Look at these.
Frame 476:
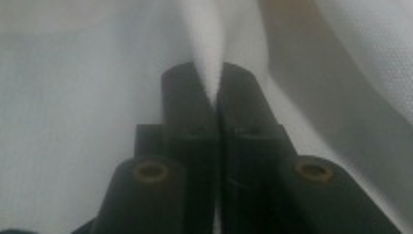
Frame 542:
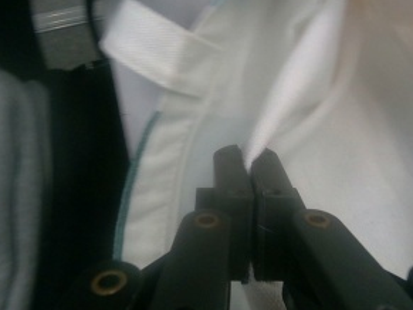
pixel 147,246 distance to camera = 0.135 meters
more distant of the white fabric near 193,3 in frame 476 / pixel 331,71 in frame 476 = pixel 331,71 in frame 476
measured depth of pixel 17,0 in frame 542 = 0.357 meters
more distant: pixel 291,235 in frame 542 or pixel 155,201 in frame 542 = pixel 155,201 in frame 542
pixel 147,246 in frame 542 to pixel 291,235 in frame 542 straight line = 0.083 meters
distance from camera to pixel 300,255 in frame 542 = 0.063 meters
